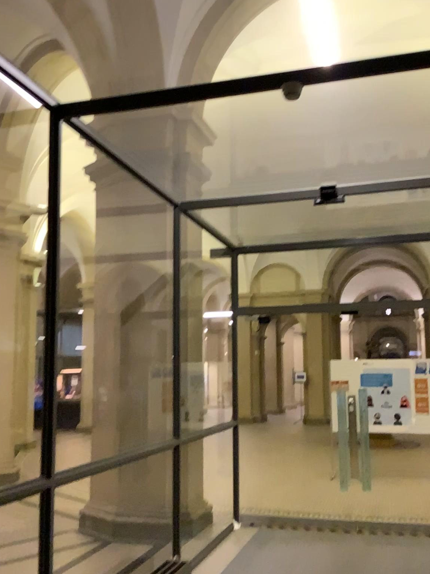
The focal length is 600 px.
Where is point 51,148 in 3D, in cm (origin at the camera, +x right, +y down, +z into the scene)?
(-92, -78, 343)

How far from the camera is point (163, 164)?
176 inches

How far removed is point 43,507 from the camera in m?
3.11

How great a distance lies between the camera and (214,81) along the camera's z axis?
3.13 m

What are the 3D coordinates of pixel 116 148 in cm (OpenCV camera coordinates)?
(-64, -90, 392)

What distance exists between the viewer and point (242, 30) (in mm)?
2830

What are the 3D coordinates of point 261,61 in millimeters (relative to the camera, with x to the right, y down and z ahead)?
(236, -1127, 3012)

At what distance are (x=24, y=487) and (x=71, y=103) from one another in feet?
6.75

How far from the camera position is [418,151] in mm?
3910

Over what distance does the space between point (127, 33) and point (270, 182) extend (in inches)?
77.4

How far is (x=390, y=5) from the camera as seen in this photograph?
2498 mm

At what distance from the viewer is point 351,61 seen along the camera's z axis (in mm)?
2924

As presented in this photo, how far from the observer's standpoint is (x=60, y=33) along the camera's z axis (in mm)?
2671

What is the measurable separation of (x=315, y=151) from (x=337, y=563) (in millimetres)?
3344

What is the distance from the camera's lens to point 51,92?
3297mm
